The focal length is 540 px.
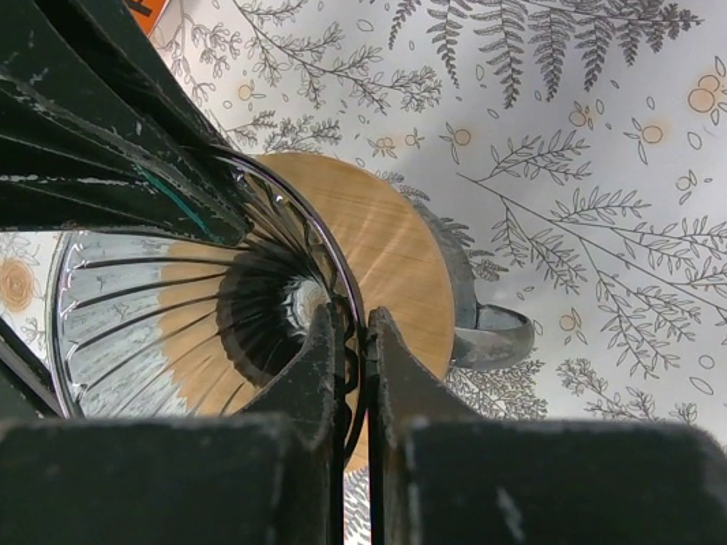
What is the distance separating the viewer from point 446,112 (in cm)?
27.5

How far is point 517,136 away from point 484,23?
0.197 ft

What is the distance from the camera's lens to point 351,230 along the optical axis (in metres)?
0.18

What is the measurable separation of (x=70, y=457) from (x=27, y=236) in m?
0.42

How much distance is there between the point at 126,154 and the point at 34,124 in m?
0.02

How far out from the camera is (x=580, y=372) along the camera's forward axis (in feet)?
0.86

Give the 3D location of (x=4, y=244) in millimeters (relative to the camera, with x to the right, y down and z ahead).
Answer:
(-269, -21, 398)

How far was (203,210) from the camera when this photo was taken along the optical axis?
0.15 meters

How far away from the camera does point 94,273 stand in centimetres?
17.3

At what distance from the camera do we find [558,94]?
256mm

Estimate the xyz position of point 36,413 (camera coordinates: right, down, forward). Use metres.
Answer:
(-0.242, 0.104, 0.396)

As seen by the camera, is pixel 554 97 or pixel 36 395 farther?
pixel 36 395

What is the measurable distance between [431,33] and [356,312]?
197 mm

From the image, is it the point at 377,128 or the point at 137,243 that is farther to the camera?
the point at 377,128

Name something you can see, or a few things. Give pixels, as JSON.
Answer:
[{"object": "grey loop handle", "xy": [494, 338]}]

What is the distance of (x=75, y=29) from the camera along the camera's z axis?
107mm

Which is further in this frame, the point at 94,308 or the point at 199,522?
the point at 94,308

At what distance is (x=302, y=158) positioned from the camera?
0.618 ft
